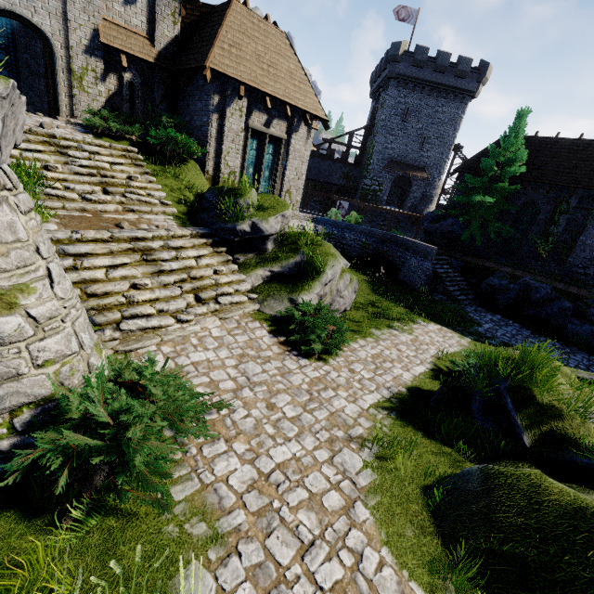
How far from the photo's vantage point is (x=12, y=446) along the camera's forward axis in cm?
338

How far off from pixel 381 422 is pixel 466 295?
14.7m

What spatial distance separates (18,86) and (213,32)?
1018 centimetres

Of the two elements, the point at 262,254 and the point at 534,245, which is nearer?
the point at 262,254

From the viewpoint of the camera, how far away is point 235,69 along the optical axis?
38.9ft

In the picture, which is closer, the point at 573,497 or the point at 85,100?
the point at 573,497

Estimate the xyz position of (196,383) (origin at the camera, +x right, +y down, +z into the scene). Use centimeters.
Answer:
(-193, 166, 568)

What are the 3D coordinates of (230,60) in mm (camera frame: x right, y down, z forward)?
(-2629, -9357, 11766)

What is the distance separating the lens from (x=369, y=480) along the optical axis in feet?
15.3

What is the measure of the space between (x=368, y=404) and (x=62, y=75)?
599 inches

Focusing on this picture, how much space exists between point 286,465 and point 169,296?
15.5 feet

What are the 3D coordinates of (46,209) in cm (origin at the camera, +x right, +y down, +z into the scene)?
(-620, -217, 736)

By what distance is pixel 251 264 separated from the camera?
31.6 feet

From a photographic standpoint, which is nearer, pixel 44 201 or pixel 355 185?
pixel 44 201

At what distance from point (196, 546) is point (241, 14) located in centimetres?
1757

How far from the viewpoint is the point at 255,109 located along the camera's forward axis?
13.4m

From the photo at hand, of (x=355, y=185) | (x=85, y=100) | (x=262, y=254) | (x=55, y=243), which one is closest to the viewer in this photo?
(x=55, y=243)

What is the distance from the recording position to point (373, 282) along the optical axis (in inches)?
674

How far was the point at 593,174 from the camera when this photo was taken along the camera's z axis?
1925 cm

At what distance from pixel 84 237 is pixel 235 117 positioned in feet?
29.4

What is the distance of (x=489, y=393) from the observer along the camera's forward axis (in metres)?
6.43

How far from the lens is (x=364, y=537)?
3811 mm

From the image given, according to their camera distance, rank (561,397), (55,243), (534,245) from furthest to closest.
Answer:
(534,245)
(55,243)
(561,397)
